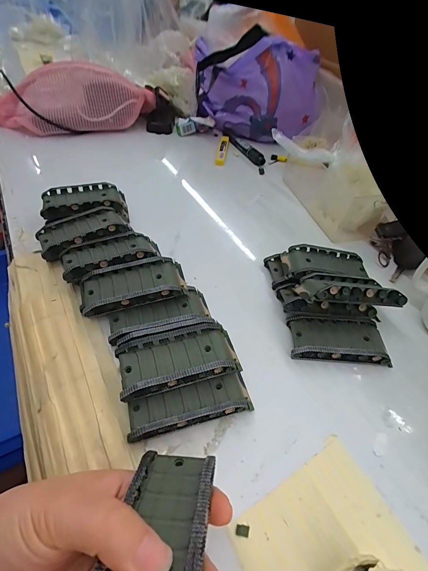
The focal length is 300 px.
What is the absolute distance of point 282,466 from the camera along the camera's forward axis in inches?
8.75

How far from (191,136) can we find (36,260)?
419mm

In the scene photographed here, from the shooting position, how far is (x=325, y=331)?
0.970 feet

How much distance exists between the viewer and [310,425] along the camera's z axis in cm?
24.4

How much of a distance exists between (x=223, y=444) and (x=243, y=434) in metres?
0.017

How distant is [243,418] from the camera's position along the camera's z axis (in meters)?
0.244

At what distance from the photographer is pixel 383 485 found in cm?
22.0

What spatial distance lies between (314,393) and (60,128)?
0.591 metres

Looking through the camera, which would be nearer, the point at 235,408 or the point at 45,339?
the point at 235,408

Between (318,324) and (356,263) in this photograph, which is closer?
(318,324)

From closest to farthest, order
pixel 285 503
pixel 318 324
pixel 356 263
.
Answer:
pixel 285 503
pixel 318 324
pixel 356 263

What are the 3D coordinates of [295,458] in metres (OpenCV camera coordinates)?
(0.061, 0.130, 0.226)

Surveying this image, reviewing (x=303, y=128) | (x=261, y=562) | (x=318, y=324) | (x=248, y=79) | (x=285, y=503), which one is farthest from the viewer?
(x=303, y=128)

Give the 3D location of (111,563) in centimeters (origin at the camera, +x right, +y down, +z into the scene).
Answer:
(-4.2, 11.5, 12.4)

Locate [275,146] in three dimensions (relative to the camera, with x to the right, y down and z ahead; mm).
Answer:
(125, -281, 611)

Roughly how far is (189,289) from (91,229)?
0.128 metres

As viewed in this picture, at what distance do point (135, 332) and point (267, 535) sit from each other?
17.5 centimetres

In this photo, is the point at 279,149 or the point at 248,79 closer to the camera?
the point at 248,79

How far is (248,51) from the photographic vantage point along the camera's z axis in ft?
1.694

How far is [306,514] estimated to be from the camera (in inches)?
8.06

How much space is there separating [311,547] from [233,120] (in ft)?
2.090

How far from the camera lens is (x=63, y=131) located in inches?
21.57

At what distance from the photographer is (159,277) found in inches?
11.78
